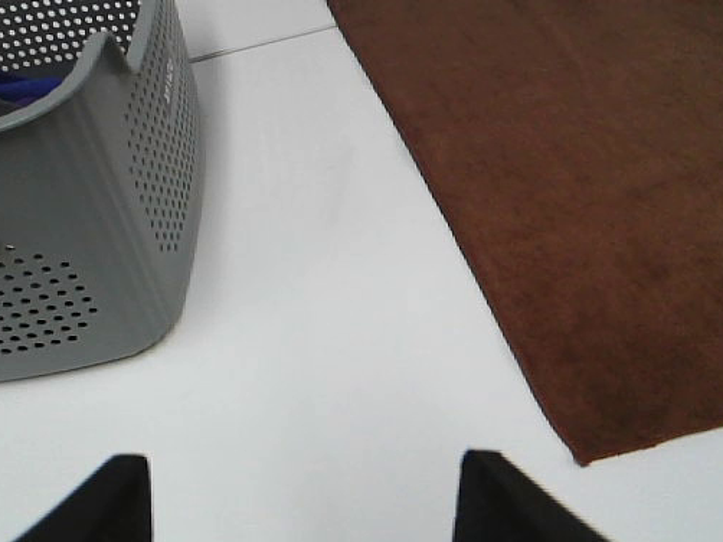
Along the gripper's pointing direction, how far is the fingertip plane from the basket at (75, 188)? 0.255 meters
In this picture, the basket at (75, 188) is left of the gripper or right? left
